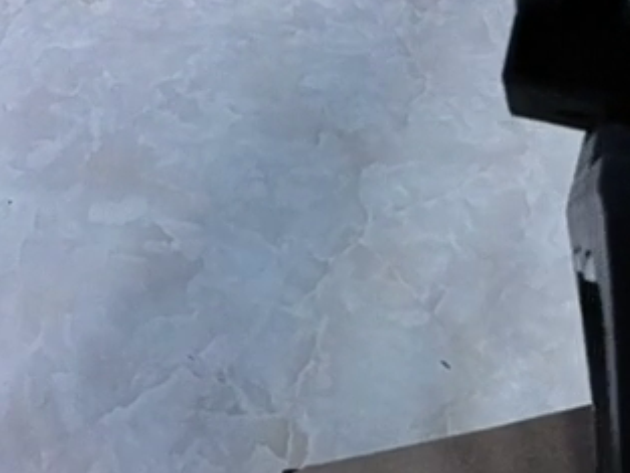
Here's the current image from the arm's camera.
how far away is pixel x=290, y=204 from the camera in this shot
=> 11.9 inches
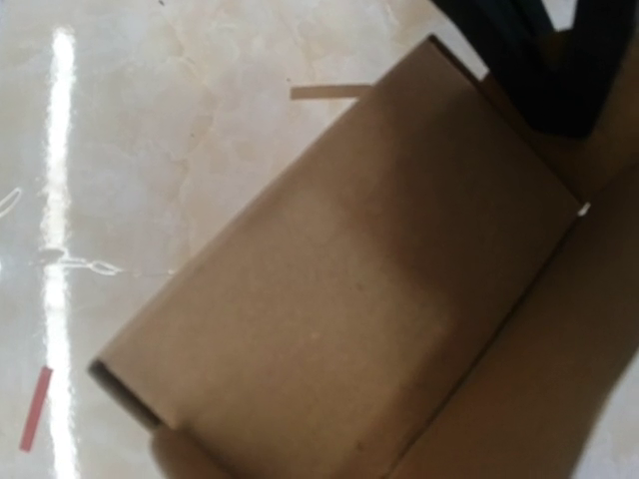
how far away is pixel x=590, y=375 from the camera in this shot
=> 2.5 inches
